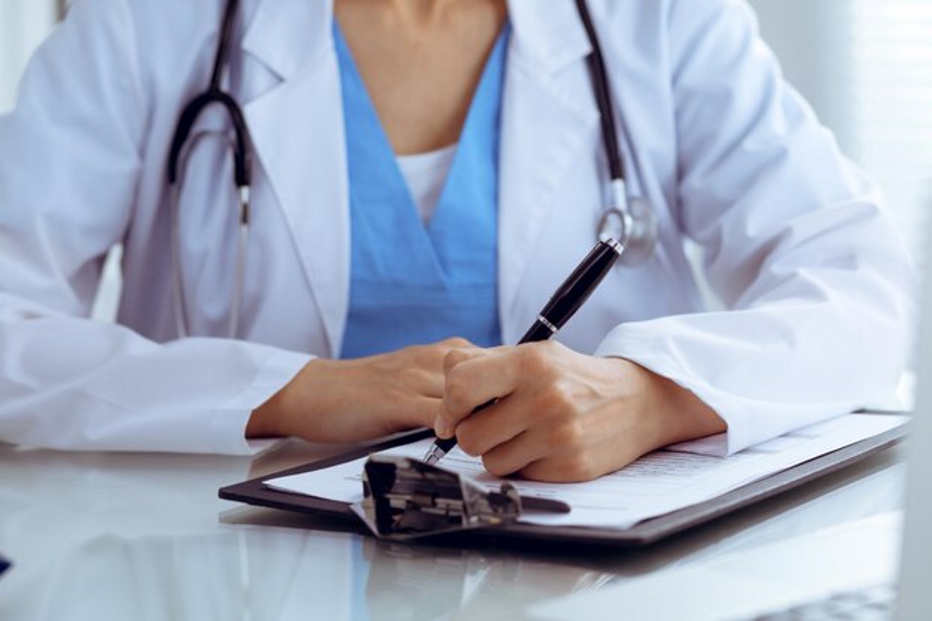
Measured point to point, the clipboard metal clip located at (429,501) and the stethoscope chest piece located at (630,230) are eighteen inches apart.
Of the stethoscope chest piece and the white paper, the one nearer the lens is the white paper.
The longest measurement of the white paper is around eleven inches.
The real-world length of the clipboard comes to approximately eleven inches.
